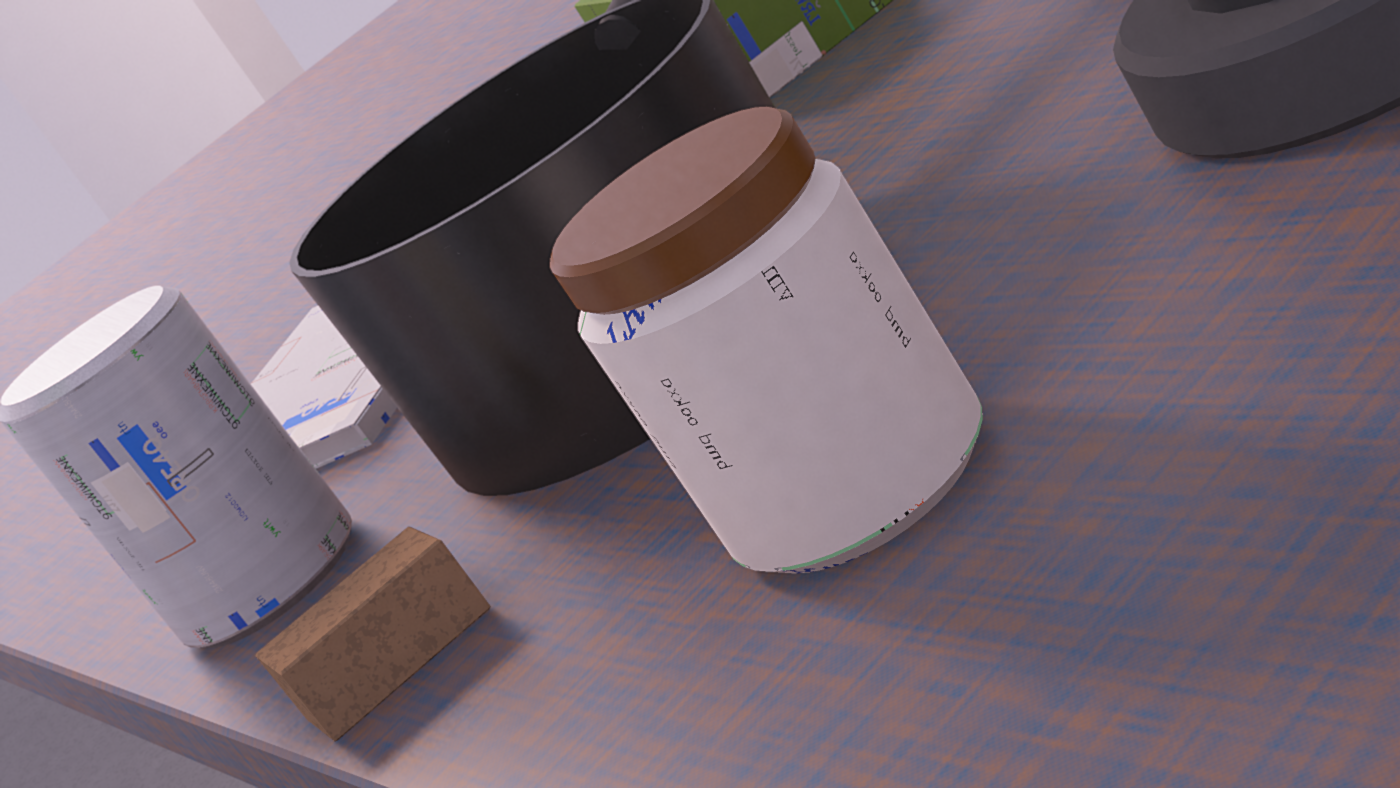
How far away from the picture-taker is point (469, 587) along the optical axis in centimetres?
61.9

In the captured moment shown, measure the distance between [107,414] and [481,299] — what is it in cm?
13.7

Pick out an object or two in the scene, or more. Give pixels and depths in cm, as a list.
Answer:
- jar (769,344): 49.3 cm
- box (373,631): 60.7 cm

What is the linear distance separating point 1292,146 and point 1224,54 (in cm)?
3.3

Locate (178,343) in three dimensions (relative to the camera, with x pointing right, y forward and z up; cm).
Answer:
(-17.4, 69.6, 1.7)

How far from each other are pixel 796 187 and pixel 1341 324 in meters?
0.132

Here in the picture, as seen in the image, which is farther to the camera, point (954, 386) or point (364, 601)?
point (364, 601)

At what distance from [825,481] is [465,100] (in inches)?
12.98

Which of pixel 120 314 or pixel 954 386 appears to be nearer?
pixel 954 386

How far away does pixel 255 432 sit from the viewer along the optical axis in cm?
71.3

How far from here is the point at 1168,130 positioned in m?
0.609

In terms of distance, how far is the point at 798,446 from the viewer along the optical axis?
50.4cm

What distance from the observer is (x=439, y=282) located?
645mm

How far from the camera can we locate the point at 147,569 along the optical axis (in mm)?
709

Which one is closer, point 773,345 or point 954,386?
point 773,345

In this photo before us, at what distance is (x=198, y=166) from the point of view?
66.91 inches

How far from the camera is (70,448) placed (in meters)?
0.687

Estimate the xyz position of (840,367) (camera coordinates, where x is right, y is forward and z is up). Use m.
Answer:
(0.034, 0.500, 0.006)
